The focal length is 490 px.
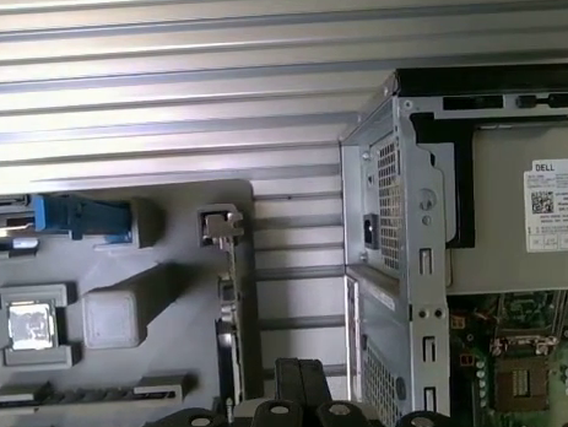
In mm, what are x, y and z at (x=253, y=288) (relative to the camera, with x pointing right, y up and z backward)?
(-24, -59, -376)

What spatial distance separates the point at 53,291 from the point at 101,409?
0.311 ft

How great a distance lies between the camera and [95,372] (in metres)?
0.367

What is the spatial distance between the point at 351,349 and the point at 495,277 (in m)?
0.161

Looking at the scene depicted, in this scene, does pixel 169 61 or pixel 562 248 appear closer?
pixel 562 248

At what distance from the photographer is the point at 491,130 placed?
227 mm

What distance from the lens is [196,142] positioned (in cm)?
37.7

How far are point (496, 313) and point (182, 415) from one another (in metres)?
0.320

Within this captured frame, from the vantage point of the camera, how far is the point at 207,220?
302 mm

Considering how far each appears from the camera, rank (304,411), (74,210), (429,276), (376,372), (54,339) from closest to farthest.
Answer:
1. (304,411)
2. (429,276)
3. (74,210)
4. (376,372)
5. (54,339)

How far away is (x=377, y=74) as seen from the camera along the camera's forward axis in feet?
1.247

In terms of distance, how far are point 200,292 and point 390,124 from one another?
19.1cm

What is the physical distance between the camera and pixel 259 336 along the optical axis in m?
0.377

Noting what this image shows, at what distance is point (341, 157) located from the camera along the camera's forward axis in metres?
0.372

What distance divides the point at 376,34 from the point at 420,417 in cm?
32.9

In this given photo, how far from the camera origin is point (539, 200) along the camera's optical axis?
0.746 ft

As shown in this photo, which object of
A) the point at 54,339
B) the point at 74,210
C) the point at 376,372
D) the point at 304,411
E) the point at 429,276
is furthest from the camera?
the point at 54,339

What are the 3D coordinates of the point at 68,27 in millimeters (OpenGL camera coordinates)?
(-170, 146, -375)

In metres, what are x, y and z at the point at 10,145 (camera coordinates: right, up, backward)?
(-0.216, 0.054, -0.374)

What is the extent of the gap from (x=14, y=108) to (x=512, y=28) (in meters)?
0.394

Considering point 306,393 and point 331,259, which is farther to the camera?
point 331,259

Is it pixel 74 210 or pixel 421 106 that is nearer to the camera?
pixel 421 106

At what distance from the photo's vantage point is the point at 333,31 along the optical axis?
37.9cm
